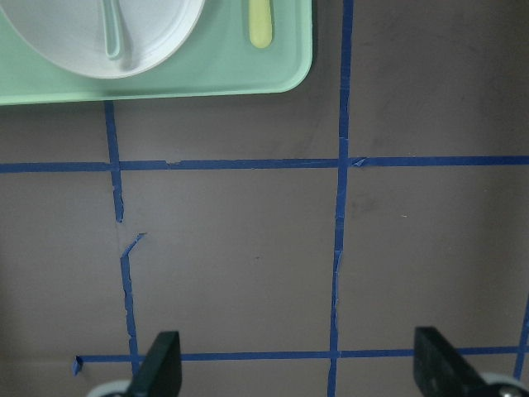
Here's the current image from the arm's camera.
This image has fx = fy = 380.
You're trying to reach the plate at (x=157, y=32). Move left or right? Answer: left
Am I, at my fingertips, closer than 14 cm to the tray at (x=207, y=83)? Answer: no
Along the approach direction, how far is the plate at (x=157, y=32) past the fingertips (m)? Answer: 0.228
